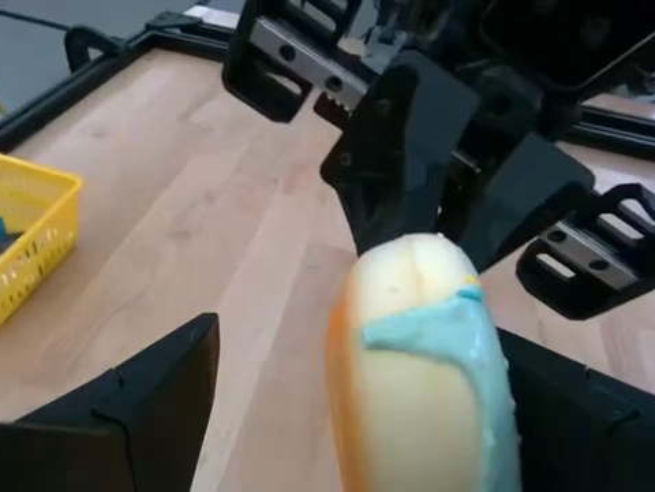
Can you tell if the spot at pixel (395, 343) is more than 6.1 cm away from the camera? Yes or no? yes
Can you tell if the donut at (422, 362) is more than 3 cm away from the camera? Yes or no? yes
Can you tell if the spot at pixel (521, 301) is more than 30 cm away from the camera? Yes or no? yes
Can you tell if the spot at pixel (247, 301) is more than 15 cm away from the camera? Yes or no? yes
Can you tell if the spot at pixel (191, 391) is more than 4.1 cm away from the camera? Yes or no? yes
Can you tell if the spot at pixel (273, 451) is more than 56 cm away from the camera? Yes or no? no
